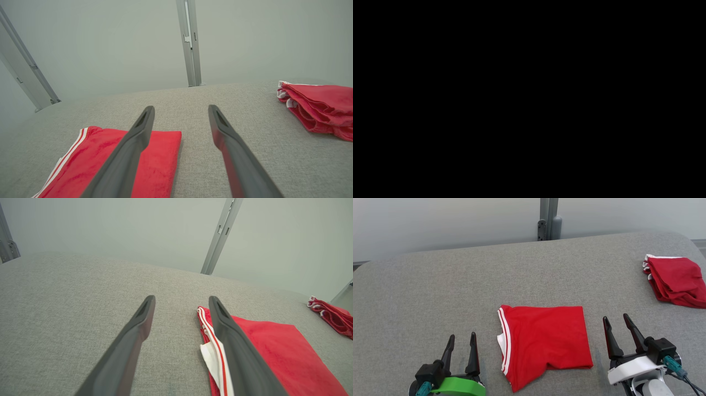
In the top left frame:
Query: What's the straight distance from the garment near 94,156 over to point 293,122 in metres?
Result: 0.360
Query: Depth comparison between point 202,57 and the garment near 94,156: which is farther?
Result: point 202,57
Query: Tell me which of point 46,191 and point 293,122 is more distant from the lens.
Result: point 293,122
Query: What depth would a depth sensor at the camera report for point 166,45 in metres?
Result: 0.679
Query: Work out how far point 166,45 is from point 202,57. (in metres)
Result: 0.197
